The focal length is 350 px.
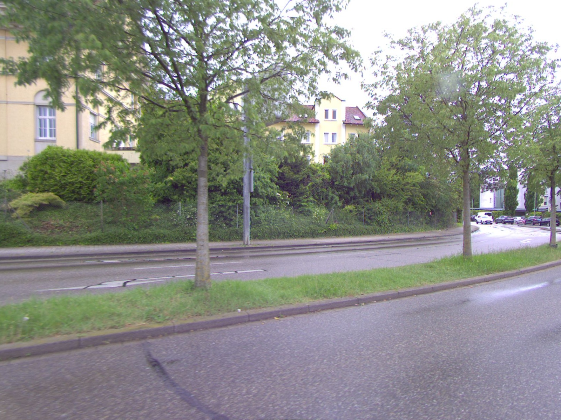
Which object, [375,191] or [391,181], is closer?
[375,191]

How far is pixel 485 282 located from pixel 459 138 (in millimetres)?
3457

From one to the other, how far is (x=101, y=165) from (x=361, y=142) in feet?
53.6

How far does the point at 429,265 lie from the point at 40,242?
13.3m

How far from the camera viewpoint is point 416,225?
2794 centimetres

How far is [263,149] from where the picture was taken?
4.96 m

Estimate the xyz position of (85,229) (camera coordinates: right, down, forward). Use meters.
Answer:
(-7.85, 0.75, 14.21)

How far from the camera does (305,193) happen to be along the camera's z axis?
849 inches

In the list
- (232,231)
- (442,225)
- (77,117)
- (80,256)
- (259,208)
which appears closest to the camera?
(80,256)

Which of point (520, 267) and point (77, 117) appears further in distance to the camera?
point (77, 117)

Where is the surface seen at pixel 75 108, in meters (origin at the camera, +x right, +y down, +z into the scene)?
(-3.27, -1.56, 5.65)

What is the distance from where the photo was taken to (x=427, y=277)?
23.7 feet

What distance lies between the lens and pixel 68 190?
15418mm

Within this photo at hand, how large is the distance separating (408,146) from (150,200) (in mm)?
10976

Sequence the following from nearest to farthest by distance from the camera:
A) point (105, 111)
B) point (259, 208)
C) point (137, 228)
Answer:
point (105, 111) → point (137, 228) → point (259, 208)

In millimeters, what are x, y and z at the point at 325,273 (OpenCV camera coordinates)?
(944, 1279, 7220)

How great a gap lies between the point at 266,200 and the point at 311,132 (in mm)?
13056

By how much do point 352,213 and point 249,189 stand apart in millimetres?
8762

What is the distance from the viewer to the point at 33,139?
1913 centimetres

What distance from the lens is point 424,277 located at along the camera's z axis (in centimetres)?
724

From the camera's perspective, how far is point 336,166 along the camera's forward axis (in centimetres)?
2294

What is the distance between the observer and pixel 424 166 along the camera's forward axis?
10.1 metres

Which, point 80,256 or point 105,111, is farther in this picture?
point 80,256
